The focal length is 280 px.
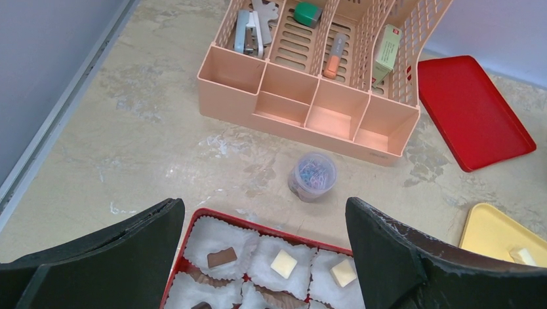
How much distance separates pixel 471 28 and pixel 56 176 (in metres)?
0.791

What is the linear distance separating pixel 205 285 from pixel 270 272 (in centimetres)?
8.0

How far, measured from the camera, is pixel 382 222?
4.06 inches

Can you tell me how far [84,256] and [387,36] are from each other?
0.579 m

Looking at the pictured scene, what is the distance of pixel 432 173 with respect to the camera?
48.7 centimetres

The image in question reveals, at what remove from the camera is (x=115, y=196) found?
1.227 ft

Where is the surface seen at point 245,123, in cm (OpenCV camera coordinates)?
(-4.3, -4.9, 44.6)

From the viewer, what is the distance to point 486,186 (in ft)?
1.631

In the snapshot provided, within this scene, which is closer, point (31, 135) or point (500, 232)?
point (31, 135)

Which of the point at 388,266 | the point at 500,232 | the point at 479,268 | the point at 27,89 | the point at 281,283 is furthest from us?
the point at 500,232

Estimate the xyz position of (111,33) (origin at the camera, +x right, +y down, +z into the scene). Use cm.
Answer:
(-28.9, -21.7, 50.4)

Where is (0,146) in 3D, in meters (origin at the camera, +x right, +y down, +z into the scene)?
(-0.358, -0.010, 0.373)

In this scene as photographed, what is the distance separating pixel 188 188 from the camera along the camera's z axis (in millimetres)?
397

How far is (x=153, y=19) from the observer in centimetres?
51.3

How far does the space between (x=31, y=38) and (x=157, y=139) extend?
21.0 centimetres

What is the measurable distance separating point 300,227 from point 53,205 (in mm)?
321

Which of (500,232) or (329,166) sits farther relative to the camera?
(500,232)

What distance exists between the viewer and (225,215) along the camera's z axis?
354 millimetres

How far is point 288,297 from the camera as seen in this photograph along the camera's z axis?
13.68 inches

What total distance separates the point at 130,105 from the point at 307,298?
0.376 m

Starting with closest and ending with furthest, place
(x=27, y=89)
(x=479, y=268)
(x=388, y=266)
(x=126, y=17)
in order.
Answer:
1. (x=479, y=268)
2. (x=388, y=266)
3. (x=27, y=89)
4. (x=126, y=17)

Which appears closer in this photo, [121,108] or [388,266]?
[388,266]

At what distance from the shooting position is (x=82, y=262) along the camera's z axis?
0.235ft
